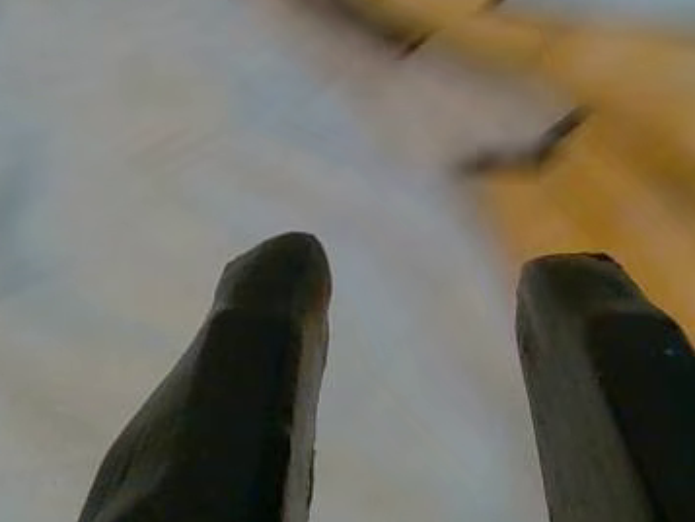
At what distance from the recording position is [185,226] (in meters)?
0.303

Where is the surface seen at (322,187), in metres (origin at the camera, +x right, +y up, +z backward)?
(-0.010, 0.029, -0.307)

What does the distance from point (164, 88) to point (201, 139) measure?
46mm

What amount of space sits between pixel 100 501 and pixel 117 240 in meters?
0.247

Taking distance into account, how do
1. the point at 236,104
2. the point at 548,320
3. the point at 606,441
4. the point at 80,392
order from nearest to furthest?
1. the point at 606,441
2. the point at 548,320
3. the point at 80,392
4. the point at 236,104

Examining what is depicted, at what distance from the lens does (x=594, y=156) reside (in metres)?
0.266

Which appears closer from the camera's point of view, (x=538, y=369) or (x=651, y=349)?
(x=651, y=349)

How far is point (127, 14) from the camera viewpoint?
16.50 inches

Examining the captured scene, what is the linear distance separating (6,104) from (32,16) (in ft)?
0.273

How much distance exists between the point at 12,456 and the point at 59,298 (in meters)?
0.061

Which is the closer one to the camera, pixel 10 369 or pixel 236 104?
pixel 10 369

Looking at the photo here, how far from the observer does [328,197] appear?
303mm

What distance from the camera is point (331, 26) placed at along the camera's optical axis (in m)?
0.379

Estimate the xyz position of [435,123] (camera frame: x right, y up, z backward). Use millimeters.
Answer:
(36, 56, -320)

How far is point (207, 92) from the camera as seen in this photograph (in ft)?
1.182

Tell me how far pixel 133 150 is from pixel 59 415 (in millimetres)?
128

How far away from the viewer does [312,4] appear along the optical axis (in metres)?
0.395

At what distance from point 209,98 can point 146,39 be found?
0.069 m

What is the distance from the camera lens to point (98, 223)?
310mm

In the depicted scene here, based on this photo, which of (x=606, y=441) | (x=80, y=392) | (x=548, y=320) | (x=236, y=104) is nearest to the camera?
(x=606, y=441)

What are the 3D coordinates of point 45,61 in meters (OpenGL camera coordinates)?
(-0.153, 0.101, -0.397)

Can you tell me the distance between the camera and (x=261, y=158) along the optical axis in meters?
0.323

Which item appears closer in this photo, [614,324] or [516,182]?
[614,324]
